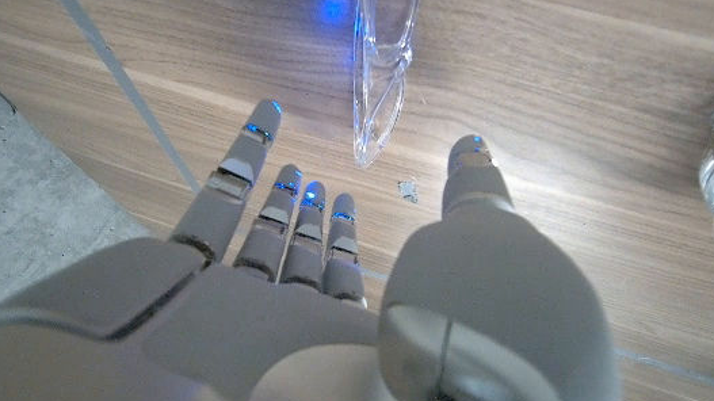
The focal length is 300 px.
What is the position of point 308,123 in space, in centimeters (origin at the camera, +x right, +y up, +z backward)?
(-3.9, 5.7, -24.5)

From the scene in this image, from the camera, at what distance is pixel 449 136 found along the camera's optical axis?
0.698 feet

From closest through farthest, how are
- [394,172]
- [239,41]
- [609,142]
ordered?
[609,142]
[239,41]
[394,172]

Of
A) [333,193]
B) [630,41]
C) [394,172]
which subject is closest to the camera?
[630,41]

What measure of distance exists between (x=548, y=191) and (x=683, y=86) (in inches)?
3.54

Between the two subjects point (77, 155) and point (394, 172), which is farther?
point (77, 155)

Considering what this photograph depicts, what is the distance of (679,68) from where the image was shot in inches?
5.63

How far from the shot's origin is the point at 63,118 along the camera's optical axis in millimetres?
363

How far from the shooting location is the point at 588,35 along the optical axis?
14.4 centimetres

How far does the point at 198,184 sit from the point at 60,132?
0.619ft

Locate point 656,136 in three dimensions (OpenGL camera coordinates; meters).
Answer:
(0.169, 0.033, -0.170)

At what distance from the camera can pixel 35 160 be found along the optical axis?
1.375 ft

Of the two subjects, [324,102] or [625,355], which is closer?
[324,102]

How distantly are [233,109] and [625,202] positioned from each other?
30.6 cm

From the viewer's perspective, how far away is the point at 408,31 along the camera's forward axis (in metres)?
0.167

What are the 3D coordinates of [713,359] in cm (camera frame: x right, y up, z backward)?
(41.8, -17.3, -34.2)

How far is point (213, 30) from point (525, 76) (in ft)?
0.643

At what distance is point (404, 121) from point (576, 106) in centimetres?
10.0

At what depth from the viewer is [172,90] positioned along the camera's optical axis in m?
0.263

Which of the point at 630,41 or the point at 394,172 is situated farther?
the point at 394,172

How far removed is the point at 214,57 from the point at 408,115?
14.5cm

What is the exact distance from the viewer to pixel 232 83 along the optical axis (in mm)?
237

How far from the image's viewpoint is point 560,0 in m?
0.138
